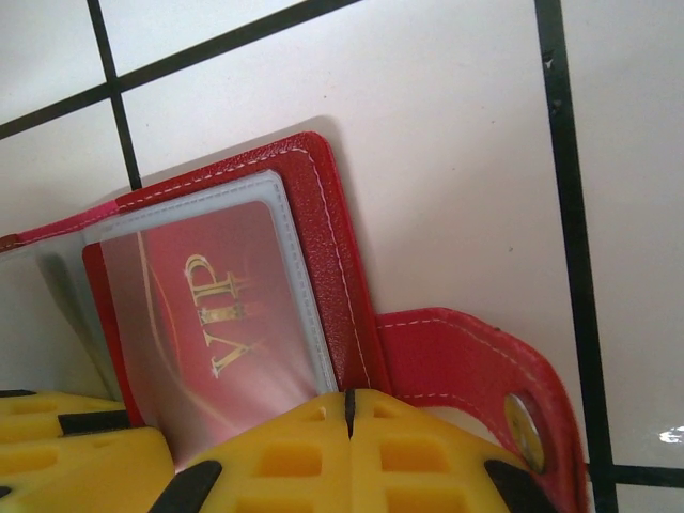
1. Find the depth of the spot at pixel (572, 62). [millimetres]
Roughly 71 mm.
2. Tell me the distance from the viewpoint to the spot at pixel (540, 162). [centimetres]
I'd say 7.6 cm.
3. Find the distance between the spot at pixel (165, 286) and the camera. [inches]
Roughly 4.0 in.
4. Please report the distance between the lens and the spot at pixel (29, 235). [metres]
Its depth is about 0.127 m.
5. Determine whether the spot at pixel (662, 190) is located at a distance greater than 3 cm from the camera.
Yep
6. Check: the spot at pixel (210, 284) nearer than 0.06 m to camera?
Nope
